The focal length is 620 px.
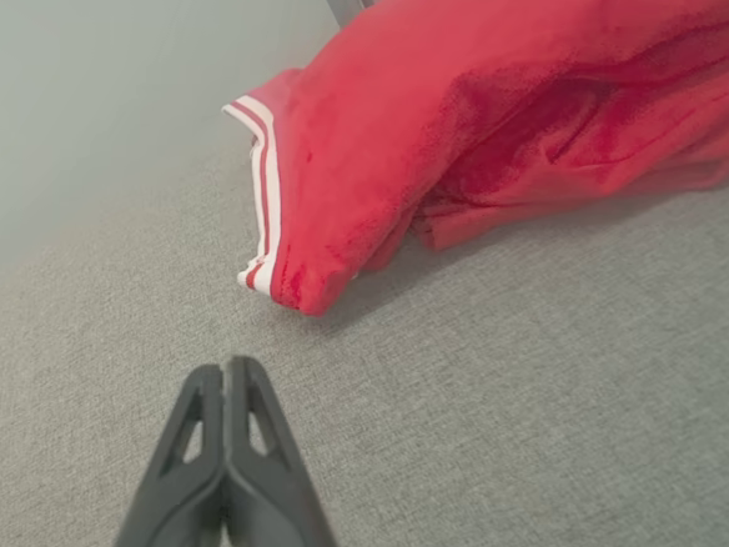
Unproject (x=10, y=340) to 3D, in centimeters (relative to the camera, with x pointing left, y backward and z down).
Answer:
(21.3, -33.7, 4.1)

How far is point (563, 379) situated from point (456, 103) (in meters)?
0.09

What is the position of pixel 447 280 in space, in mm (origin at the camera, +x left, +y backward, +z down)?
(-29, -236, 3)

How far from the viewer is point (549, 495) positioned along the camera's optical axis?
0.18 meters

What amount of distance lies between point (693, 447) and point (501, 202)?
3.75 inches

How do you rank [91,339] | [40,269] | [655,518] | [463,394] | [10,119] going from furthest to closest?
[10,119] > [40,269] > [91,339] > [463,394] > [655,518]

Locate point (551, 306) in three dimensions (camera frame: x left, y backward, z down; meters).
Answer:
(-0.057, -0.213, 0.011)

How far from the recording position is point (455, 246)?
243 millimetres

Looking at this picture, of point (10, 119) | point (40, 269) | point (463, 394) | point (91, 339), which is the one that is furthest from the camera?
point (10, 119)

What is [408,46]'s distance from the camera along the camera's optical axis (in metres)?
0.24

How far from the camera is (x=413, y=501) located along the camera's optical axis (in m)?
0.19

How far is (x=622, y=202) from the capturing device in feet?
0.75

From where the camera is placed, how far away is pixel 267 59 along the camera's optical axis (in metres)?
0.72

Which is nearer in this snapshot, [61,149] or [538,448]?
[538,448]

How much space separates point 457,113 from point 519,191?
0.113ft

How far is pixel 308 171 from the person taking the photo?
9.79 inches

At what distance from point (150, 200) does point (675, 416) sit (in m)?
0.30

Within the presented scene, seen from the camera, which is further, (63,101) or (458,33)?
(63,101)

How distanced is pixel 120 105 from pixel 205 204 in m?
0.42

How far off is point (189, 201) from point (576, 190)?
0.22 m

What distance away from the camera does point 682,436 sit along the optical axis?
0.17 meters

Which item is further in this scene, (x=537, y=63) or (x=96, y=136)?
(x=96, y=136)

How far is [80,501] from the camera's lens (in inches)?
8.98
